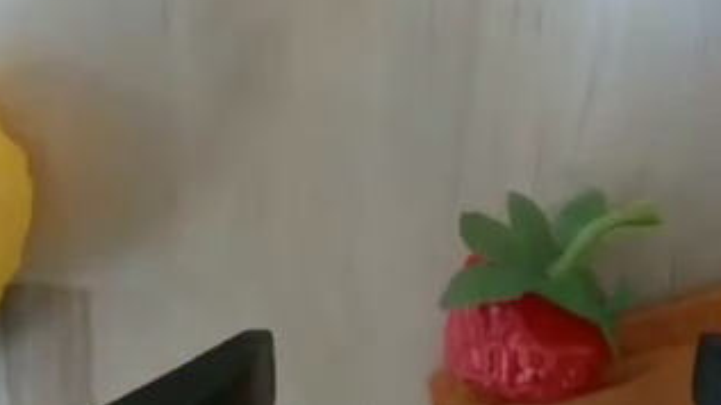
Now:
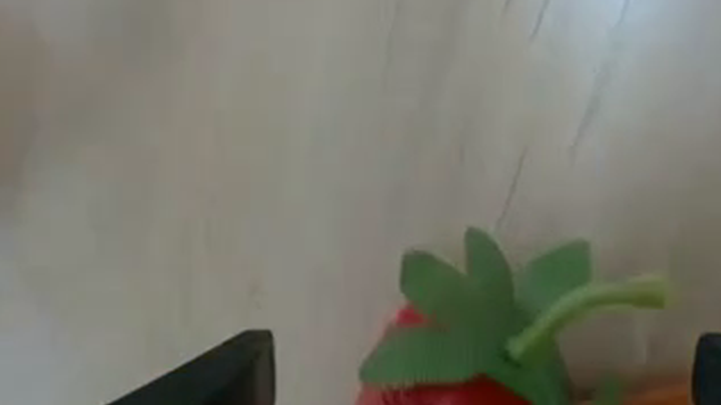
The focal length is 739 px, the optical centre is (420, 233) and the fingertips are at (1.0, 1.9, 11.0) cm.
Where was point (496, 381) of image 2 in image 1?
[542, 296]
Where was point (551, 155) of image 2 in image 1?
[565, 131]
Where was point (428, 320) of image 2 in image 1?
[486, 259]
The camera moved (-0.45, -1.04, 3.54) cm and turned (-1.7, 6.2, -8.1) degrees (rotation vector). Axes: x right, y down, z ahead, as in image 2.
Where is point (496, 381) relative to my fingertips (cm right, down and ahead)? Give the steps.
Match in image 1: (542, 296)
Lens distortion: small
Without the rotation = (542, 296) rotated by (1.7, -6.2, 8.1) degrees = (453, 284)
Shift in y = 284 − 381 = -97 px
Pixels from centre = 284 − 233 = 51 px
Depth = (focal length × move down − pixels from centre × move ahead) ÷ shift = (739 × (-1.04) − 51 × 3.54) ÷ (-97) = (-768.56 − 180.54) ÷ (-97) = -949.1 ÷ (-97) = 9.8 cm
Right of the camera = (x − centre x) × depth ÷ focal length = (496 − 420) × 9.8 ÷ 739 = 1.0 cm
Down from the camera = (y − centre y) × depth ÷ focal length = (381 − 233) × 9.8 ÷ 739 = 2.0 cm
Offset = (right, down, depth) − fingertips = (1.0, 2.0, 9.8) − (1.0, 1.9, 11.0) = (0.0, 0.1, -1.2) cm
Is that point where the fingertips would close? yes
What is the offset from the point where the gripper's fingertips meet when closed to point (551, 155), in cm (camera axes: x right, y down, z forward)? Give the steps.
Match in image 1: (565, 131)
Lens distortion: small
Without the rotation = (565, 131) rotated by (1.7, -6.2, 8.1) degrees = (498, 126)
Shift in x = 498 − 551 = -53 px
Pixels from centre = 498 − 420 = 78 px
Depth = (focal length × move right − pixels from centre × move ahead) ÷ shift = (739 × (-0.45) − 78 × 3.54) ÷ (-53) = (-332.55 − 276.12) ÷ (-53) = -608.67 ÷ (-53) = 11.5 cm
Right of the camera = (x − centre x) × depth ÷ focal length = (551 − 420) × 11.5 ÷ 739 = 2.0 cm
Down from the camera = (y − centre y) × depth ÷ focal length = (155 − 233) × 11.5 ÷ 739 = -1.2 cm
Offset = (right, down, depth) − fingertips = (2.0, -1.2, 11.5) − (1.0, 1.9, 11.0) = (1.0, -3.1, 0.5) cm
Is that point where the fingertips would close? no
